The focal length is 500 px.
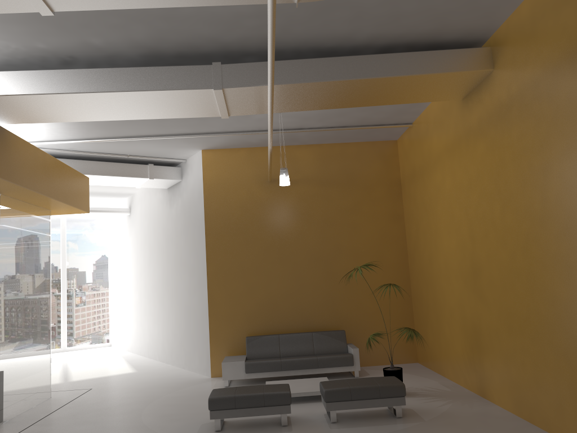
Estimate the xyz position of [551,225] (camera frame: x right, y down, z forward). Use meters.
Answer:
(2.62, 0.09, 4.96)

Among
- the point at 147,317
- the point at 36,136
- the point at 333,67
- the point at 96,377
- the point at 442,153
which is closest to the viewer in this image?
the point at 333,67

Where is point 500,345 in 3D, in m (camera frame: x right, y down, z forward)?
(2.64, 1.61, 6.22)

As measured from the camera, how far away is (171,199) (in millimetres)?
11683

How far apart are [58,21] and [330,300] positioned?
681 centimetres

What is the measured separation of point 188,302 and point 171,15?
684 cm

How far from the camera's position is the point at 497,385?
636 cm

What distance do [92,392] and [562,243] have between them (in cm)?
789

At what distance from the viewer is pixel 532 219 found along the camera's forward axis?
5.32 m

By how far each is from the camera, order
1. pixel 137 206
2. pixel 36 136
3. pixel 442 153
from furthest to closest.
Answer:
pixel 137 206 → pixel 36 136 → pixel 442 153

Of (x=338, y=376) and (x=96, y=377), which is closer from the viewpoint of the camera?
(x=338, y=376)

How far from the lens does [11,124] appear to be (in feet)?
26.3

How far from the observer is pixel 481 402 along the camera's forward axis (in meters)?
6.58

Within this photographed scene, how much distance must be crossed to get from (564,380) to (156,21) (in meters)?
5.47

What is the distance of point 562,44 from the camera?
4.63 m

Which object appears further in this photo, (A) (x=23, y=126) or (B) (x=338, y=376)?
(B) (x=338, y=376)

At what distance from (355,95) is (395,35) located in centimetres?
89

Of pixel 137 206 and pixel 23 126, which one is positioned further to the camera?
pixel 137 206

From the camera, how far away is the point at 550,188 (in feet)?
16.2

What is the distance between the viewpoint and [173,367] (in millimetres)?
11170

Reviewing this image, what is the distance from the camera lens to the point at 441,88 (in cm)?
644

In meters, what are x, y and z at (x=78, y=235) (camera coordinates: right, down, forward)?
(-6.84, 0.63, 16.28)

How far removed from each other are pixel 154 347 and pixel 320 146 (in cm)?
663
